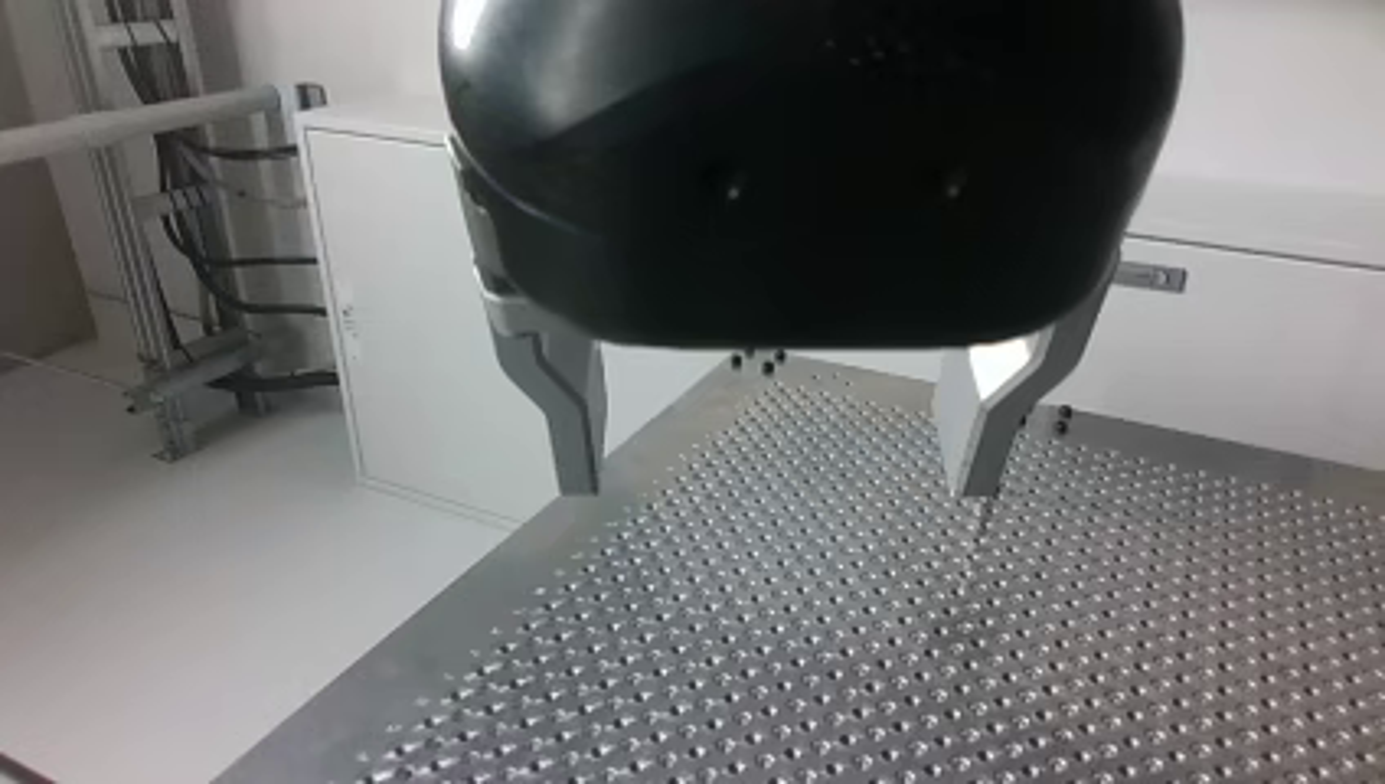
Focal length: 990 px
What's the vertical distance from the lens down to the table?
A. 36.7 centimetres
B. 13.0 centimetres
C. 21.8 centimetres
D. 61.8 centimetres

A. 36.7 centimetres

